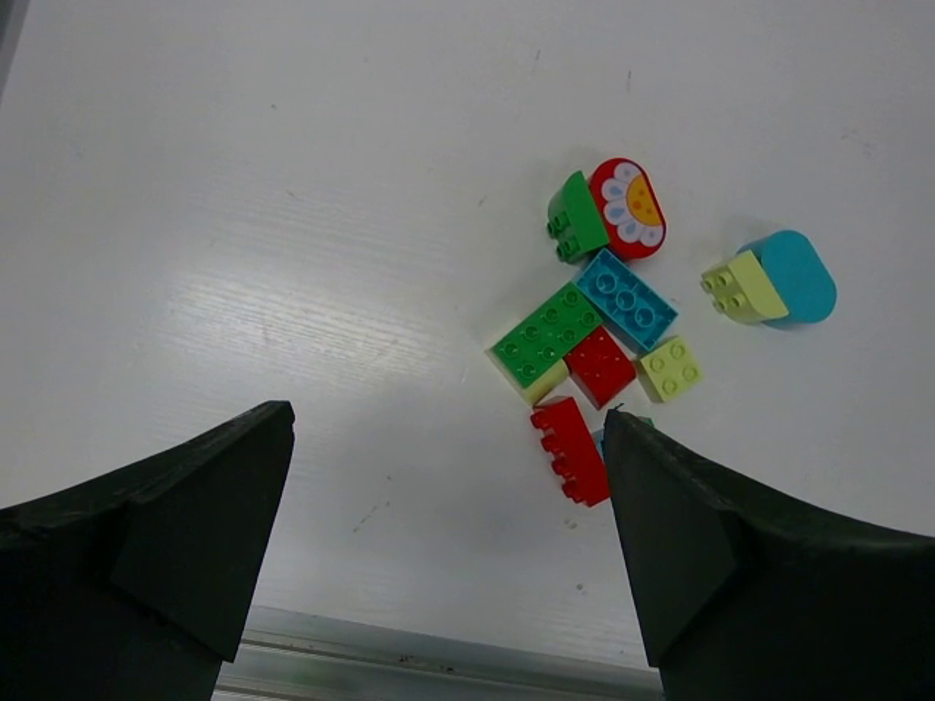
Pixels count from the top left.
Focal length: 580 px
**Question:** If the camera image were mistakenly flipped horizontally, would the teal-blue lego seen at (794,266) appear to the right or left of the gripper?
**Answer:** left

**Question:** Would it be wrong to deny that the teal-blue lego seen at (794,266) is to the left of the red lego seen at (579,466), from the camera's perspective?
**Answer:** no

**Question:** If the gripper swept sideways toward the little yellow-green brick seen at (745,295), which of its sides, right or left, would the gripper reach last, as seen from the camera?
**Answer:** right

